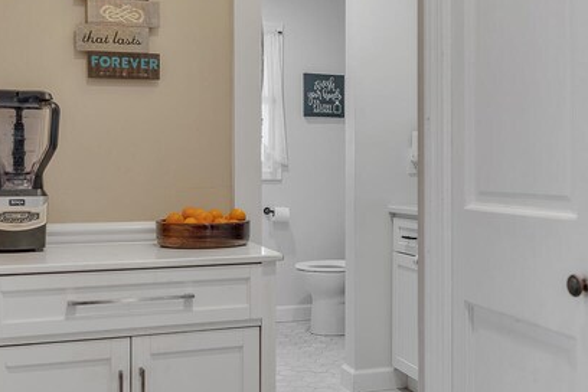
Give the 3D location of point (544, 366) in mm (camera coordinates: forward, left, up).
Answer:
(1210, -453, -310)

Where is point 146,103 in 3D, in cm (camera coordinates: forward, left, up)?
(233, 49, 31)

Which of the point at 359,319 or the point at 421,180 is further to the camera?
the point at 359,319

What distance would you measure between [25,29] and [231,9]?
2.17 ft

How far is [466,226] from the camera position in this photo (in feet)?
4.78

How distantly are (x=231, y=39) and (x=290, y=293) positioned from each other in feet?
10.8

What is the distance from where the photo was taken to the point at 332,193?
555 cm

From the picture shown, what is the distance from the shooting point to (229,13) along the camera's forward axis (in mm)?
2405

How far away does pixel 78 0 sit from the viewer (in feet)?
7.45

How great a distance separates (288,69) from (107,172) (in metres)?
3.34

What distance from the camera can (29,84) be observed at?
7.31 ft

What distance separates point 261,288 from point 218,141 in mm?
659

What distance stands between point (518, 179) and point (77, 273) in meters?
1.12

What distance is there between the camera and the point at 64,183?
2247 millimetres

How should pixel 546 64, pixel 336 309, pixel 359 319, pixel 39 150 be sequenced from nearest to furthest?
1. pixel 546 64
2. pixel 39 150
3. pixel 359 319
4. pixel 336 309

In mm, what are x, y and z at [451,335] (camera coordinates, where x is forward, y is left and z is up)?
(1522, -357, -314)

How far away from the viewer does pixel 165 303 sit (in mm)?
1845

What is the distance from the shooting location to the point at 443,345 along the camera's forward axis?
1549 millimetres

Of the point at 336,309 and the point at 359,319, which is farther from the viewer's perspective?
the point at 336,309

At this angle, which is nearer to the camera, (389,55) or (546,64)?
(546,64)

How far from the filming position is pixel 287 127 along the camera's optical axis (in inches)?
215

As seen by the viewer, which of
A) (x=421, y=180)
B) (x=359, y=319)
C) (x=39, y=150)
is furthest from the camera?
(x=359, y=319)

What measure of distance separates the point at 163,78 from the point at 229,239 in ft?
2.10
